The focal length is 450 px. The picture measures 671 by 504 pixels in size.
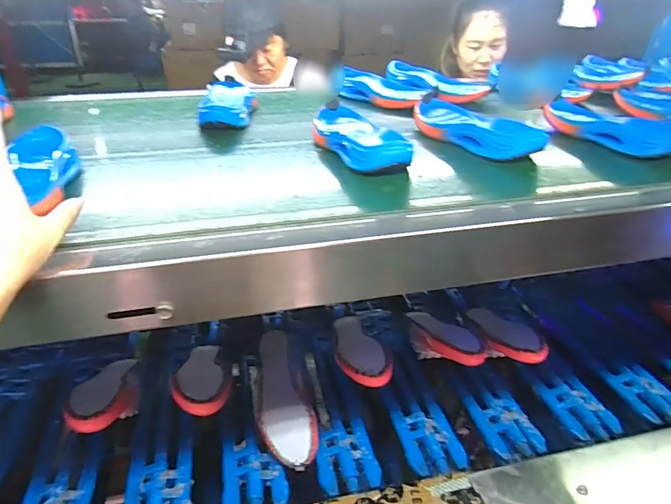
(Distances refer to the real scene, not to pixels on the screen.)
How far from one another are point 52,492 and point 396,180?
25.73 inches

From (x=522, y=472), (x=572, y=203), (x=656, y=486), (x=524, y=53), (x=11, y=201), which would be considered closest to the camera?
(x=11, y=201)

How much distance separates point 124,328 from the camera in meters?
0.486

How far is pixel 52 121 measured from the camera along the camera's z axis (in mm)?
821

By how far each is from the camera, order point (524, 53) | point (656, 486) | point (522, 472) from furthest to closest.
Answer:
point (524, 53), point (656, 486), point (522, 472)

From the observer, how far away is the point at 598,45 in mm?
1614

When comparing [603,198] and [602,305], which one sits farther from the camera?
[602,305]

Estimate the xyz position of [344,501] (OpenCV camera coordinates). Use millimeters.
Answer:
(12, 333, 604)

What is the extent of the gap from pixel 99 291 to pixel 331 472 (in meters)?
0.425

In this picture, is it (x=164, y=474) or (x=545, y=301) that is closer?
(x=164, y=474)

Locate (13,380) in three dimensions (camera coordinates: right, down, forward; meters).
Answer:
(-0.573, 0.229, 0.803)

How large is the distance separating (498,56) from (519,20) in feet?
0.557

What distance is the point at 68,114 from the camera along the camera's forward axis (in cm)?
84.9

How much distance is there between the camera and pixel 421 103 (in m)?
0.798

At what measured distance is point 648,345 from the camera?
0.939 metres

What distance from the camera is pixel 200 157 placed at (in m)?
0.675

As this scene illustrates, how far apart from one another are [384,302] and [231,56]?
0.774 metres

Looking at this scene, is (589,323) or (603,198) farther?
(589,323)

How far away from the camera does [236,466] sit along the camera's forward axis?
69.0 centimetres

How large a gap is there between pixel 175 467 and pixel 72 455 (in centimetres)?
16.8

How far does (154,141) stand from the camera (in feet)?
2.357

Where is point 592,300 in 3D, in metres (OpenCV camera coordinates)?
(0.581, 0.110, 1.021)

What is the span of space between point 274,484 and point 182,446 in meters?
0.165
